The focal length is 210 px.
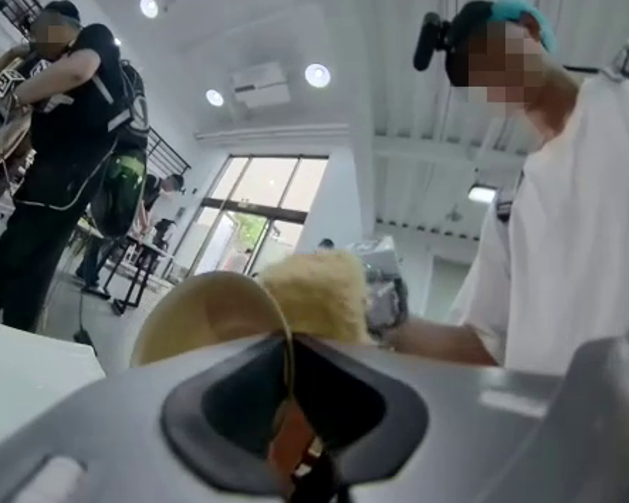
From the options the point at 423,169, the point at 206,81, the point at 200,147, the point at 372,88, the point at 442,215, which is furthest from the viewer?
the point at 200,147

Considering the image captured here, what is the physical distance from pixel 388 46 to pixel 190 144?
6999 millimetres

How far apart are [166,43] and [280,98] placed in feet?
11.805

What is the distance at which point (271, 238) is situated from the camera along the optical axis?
15.514ft

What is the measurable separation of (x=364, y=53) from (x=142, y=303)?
3403 mm

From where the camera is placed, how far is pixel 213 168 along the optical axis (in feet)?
19.376

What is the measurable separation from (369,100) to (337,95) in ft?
11.688

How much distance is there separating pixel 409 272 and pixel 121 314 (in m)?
3.901

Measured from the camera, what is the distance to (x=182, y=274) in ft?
15.738

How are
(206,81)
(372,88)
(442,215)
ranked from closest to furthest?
1. (372,88)
2. (442,215)
3. (206,81)

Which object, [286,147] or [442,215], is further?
[286,147]

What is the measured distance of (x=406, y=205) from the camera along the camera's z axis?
10.223ft

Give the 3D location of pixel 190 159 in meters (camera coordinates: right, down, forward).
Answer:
(-4.174, -3.115, 6.123)

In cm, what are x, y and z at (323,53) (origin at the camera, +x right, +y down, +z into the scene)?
(33.0, -406.5, 339.9)

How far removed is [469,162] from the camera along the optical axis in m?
1.823

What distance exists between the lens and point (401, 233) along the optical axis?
3698 mm

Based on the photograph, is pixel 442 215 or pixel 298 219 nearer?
pixel 442 215

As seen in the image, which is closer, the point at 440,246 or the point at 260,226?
the point at 440,246

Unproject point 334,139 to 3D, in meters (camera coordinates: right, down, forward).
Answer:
(0.560, -2.771, 4.967)

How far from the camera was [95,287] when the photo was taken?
158.1 centimetres

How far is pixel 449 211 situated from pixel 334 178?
244.0 centimetres

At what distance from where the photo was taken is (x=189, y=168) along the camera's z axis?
614.2 cm

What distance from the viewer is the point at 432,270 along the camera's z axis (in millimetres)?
3504
